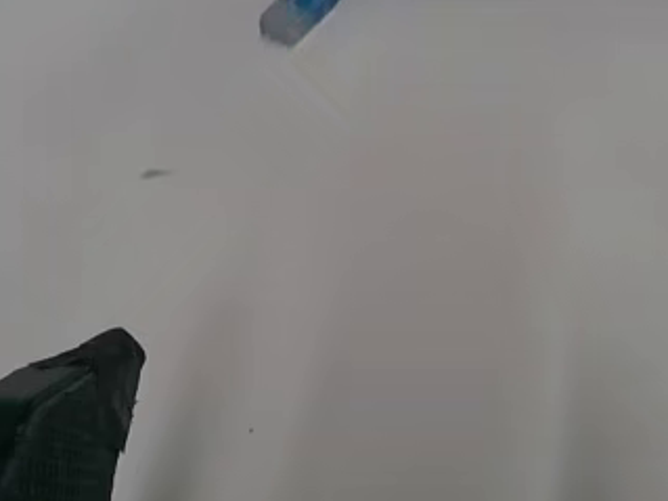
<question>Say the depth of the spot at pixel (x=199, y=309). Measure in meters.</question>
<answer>Around 0.189 m.</answer>
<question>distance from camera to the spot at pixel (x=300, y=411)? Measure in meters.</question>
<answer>Looks like 0.173 m.</answer>
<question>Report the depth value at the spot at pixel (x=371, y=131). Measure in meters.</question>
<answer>Somewhere near 0.221 m.</answer>
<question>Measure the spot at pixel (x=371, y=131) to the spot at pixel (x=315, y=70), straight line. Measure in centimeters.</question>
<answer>About 2.9 cm apart.</answer>
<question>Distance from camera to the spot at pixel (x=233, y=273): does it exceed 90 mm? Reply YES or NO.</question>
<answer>YES</answer>
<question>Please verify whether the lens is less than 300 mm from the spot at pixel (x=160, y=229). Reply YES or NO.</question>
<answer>YES</answer>
